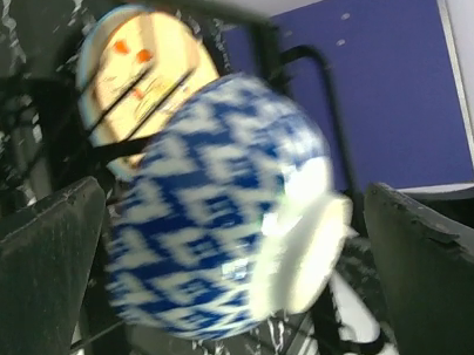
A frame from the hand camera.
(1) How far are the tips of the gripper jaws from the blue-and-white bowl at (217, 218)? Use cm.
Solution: 1.2 cm
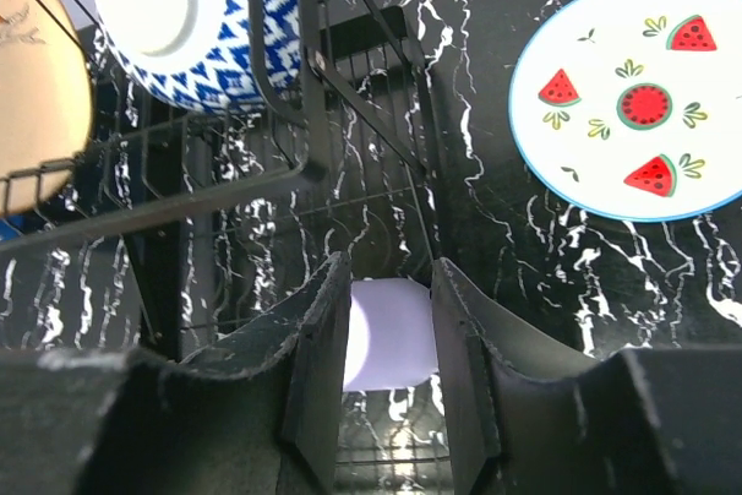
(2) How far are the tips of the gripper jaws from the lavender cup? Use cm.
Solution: 15.0 cm
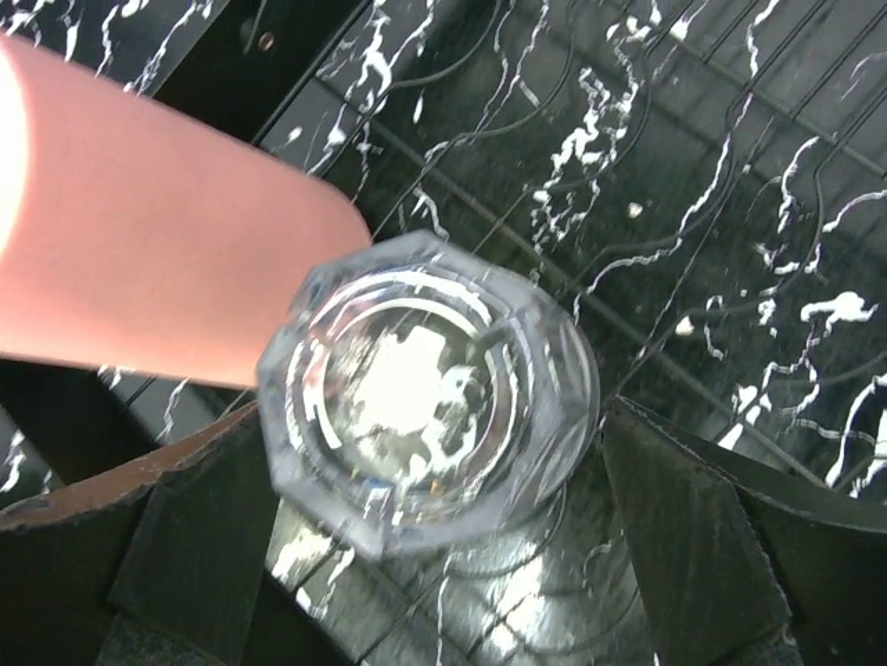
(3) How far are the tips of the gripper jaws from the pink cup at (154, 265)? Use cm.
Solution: 7.8 cm
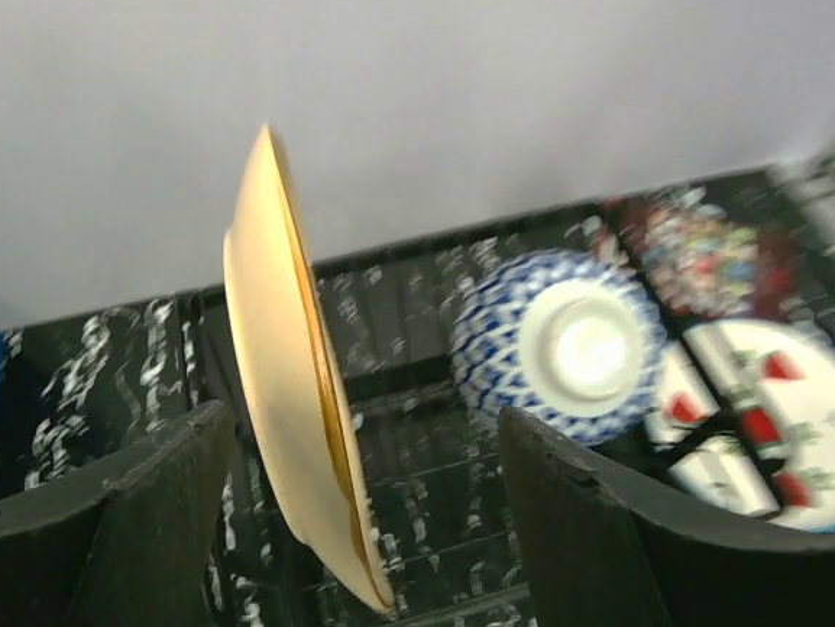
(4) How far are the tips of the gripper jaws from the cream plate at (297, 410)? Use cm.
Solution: 2.2 cm
